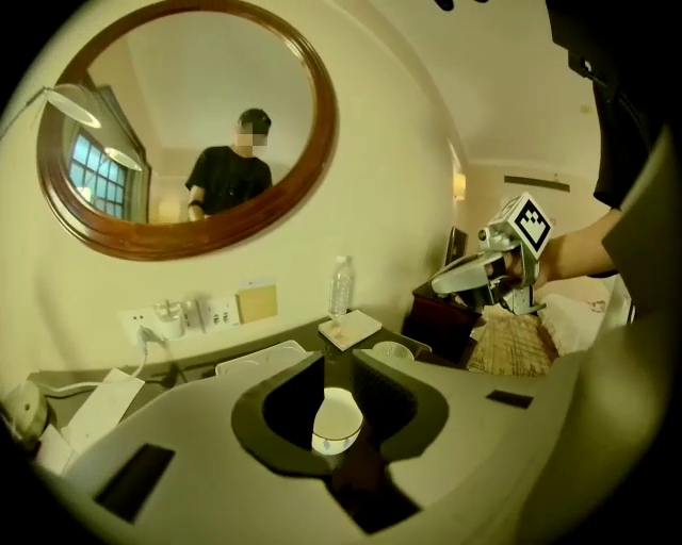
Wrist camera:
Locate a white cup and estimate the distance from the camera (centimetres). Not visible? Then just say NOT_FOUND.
(338, 419), 22.1 cm
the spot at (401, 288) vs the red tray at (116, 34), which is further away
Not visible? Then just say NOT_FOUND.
NOT_FOUND
